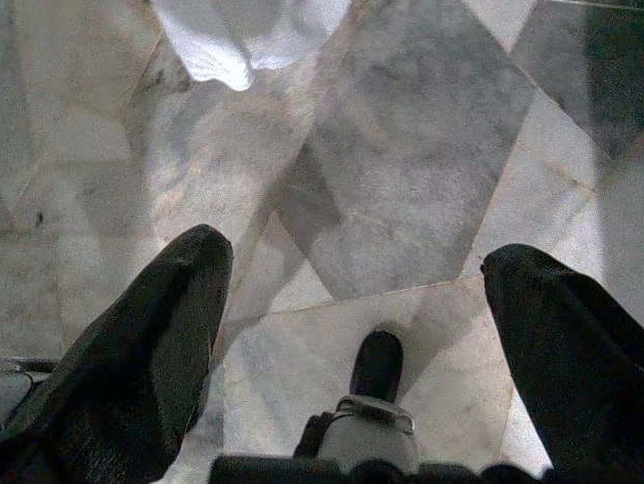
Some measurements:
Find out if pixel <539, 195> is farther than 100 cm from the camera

No.

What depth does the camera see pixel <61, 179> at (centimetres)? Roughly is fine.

Somewhere near 77 cm.

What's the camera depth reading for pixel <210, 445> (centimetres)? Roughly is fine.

Somewhere near 66 cm.

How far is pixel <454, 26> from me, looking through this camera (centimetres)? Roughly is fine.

64 cm.

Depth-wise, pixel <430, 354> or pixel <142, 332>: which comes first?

Pixel <142, 332>, I think.

